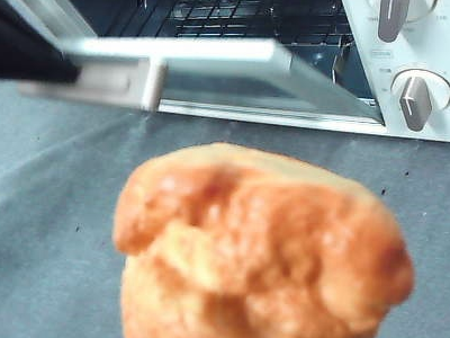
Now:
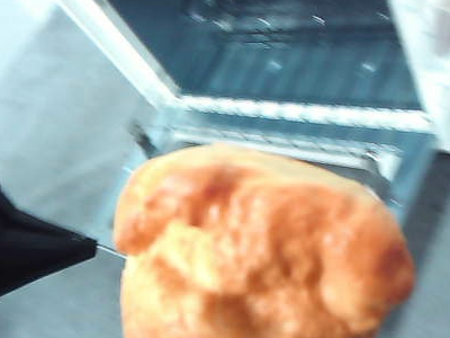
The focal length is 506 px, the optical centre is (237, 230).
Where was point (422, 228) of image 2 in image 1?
hidden
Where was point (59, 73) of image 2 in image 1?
hidden
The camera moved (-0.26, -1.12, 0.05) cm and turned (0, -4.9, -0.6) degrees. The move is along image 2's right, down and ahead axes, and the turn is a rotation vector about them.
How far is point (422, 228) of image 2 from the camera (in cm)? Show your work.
In image 1: hidden, so can't triangulate
Depth by eye ~ 37.0 cm
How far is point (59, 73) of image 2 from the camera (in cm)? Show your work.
In image 1: hidden, so can't triangulate
Depth by eye ~ 78.4 cm
